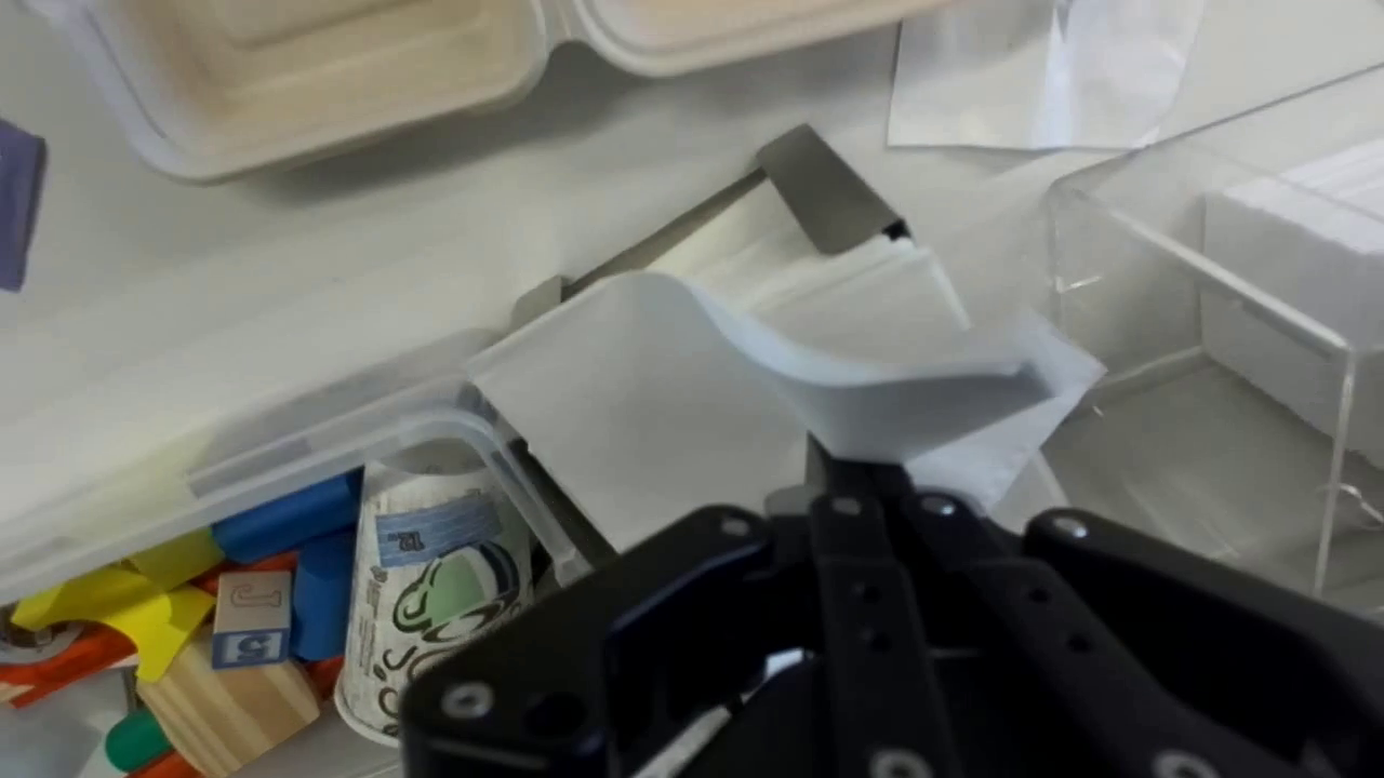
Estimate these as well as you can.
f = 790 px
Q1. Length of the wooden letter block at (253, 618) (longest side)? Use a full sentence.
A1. Based on the photo, the length of the wooden letter block at (253, 618) is estimated at 0.041 meters.

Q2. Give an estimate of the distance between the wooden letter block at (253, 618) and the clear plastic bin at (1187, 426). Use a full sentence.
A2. Going straight from the wooden letter block at (253, 618) to the clear plastic bin at (1187, 426) covers 0.431 meters.

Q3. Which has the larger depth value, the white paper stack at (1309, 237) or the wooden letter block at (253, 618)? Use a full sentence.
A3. Of the pair the white paper stack at (1309, 237) and the wooden letter block at (253, 618), the one farther out is the wooden letter block.

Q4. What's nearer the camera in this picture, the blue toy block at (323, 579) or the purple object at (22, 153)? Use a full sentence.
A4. Comparing the blue toy block at (323, 579) with the purple object at (22, 153), the nearer to the camera is the purple object.

